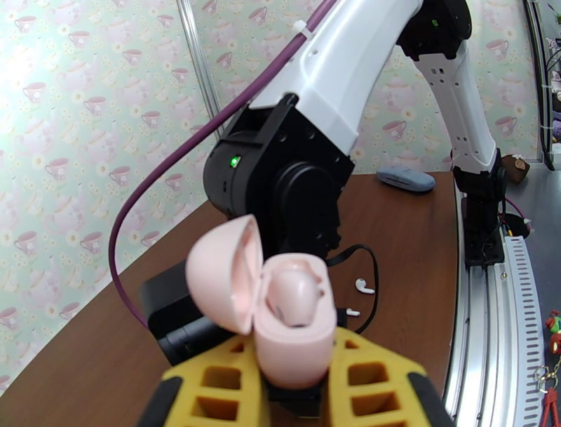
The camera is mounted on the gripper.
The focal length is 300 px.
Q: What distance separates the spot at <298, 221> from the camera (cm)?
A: ~14.6 cm
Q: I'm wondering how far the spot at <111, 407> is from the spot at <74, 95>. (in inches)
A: ~27.5 in
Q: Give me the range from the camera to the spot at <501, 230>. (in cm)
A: ~40.8 cm
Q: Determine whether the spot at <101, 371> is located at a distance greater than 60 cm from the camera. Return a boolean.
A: false
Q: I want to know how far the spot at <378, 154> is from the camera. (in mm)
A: ~798 mm
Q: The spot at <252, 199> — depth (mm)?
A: ~142 mm
